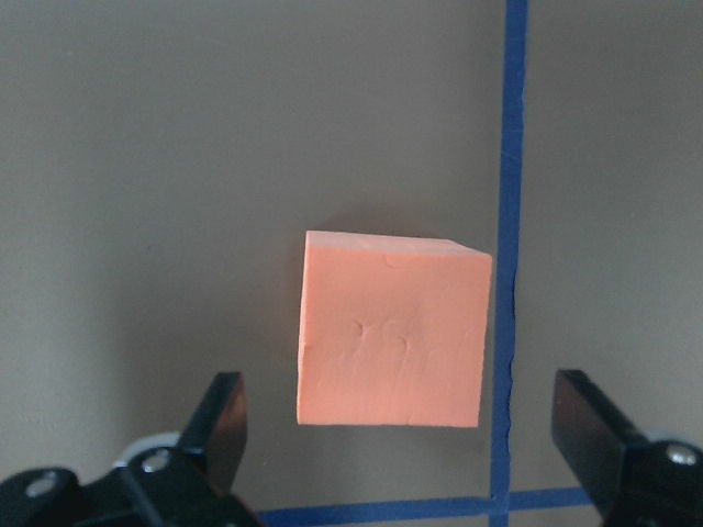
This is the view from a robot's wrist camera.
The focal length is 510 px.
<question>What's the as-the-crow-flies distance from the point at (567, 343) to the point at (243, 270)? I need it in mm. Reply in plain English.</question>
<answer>About 154 millimeters.</answer>
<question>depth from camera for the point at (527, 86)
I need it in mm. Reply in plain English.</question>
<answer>The depth is 225 millimeters.</answer>
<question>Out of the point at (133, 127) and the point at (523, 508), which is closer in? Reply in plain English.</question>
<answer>It's the point at (133, 127).</answer>
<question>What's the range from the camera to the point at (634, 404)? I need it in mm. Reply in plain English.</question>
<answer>Approximately 249 millimeters.</answer>
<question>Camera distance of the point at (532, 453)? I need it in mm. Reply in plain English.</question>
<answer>I'd say 248 millimeters.</answer>
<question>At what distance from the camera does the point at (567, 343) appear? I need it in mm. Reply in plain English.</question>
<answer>It's 242 millimeters away.</answer>
